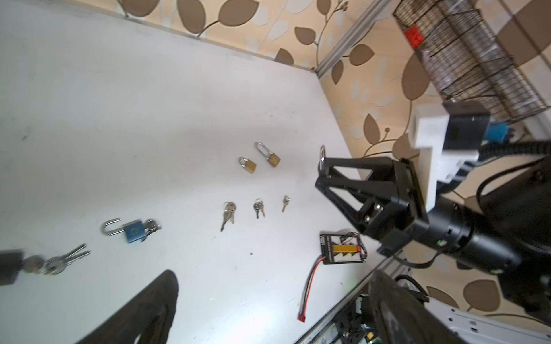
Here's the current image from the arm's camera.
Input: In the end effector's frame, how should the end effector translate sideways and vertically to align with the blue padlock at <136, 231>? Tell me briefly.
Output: It's 208 millimetres to the left and 119 millimetres down.
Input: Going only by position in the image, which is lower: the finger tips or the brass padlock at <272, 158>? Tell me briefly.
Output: The finger tips are lower in the image.
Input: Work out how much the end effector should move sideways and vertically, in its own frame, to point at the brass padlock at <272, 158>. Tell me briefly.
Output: Go 1 millimetre to the left and 105 millimetres down.
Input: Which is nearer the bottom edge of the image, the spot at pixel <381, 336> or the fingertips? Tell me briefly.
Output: The spot at pixel <381, 336> is nearer the bottom of the image than the fingertips.
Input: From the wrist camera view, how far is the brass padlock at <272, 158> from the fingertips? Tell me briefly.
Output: The brass padlock at <272, 158> is 408 millimetres away.
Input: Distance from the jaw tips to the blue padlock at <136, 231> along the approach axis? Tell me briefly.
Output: Roughly 164 millimetres.
